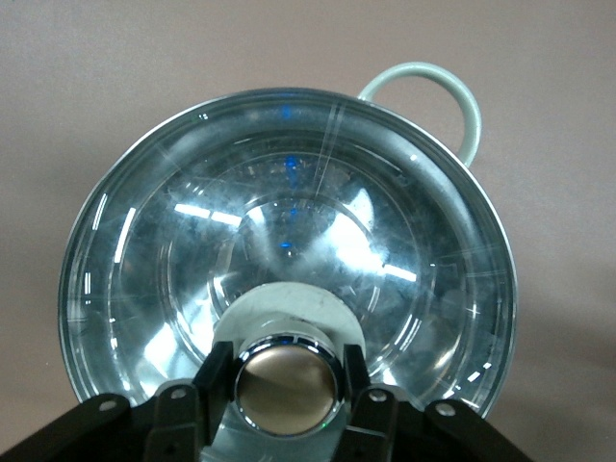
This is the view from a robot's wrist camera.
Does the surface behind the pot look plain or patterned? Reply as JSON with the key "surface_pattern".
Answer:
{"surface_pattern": "plain"}
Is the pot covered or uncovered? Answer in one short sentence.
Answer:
The pot is covered with a lid.
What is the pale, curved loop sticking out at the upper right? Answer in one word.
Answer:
Handle
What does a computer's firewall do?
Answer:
Filters network traffic
Estimate the distance that separates the round metallic knob near [287, 386] and the lid near [290, 232]. (Unit: metres) Use a full sentence.
Answer:
The estimated distance from the lid near [290, 232] to the round metallic knob near [287, 386] is 0.141 m.
Range to the spot at [303, 218], in metres? Use a full sentence.
Answer:
By my estimate, the spot at [303, 218] is 0.266 m from the camera.
Could you estimate how far the lid near [290, 232] is from the camera, in metres? Tell me briefly.
Answer:
The lid near [290, 232] is at a depth of 0.268 m.
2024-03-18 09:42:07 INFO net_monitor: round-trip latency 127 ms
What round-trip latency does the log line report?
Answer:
127 ms
Work out how far the spot at [372, 364] is from the camera's viewpoint. (Unit: metres) Use a full sentence.
Answer:
The estimated depth of the spot at [372, 364] from the camera is 0.243 m.
